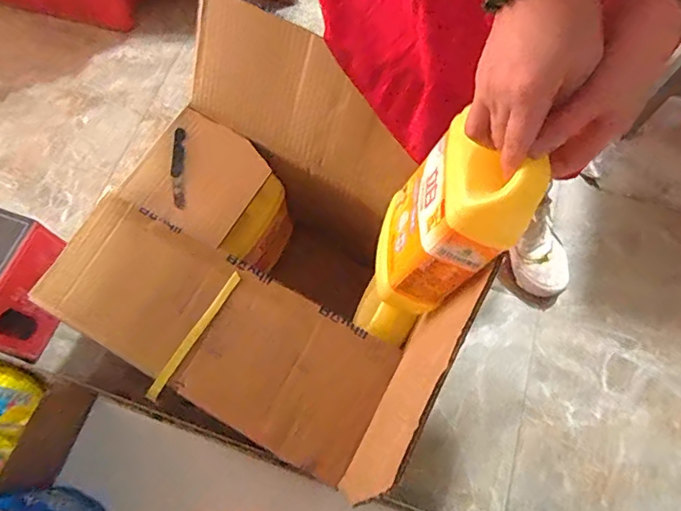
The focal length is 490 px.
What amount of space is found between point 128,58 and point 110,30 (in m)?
0.075

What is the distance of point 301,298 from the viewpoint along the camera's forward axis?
54.8cm

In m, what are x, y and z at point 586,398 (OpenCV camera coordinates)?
(0.381, 0.221, 0.762)

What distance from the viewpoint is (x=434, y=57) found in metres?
0.492

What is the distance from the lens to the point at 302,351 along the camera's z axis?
0.531 metres

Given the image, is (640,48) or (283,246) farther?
(283,246)

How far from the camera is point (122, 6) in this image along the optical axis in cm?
97.7

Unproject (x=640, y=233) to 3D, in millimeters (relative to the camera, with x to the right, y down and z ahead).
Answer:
(531, -40, 866)

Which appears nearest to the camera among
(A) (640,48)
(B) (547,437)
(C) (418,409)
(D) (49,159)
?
(A) (640,48)

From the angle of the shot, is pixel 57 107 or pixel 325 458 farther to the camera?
pixel 57 107

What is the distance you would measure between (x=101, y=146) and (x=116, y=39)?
25.1 centimetres

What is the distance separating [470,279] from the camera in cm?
44.5

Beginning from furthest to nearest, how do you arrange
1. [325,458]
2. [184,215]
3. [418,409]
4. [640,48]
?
[184,215], [325,458], [418,409], [640,48]

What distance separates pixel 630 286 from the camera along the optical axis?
0.843 meters

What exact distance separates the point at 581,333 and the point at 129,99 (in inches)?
36.12

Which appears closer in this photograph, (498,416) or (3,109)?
(498,416)

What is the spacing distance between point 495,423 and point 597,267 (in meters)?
0.331

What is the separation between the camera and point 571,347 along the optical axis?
79.5cm

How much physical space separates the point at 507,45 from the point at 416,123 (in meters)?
0.219

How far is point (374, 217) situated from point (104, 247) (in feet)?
1.327

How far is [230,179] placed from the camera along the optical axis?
0.615m

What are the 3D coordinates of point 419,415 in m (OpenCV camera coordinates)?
(0.061, 0.123, 0.381)

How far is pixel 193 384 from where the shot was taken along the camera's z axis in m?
0.526
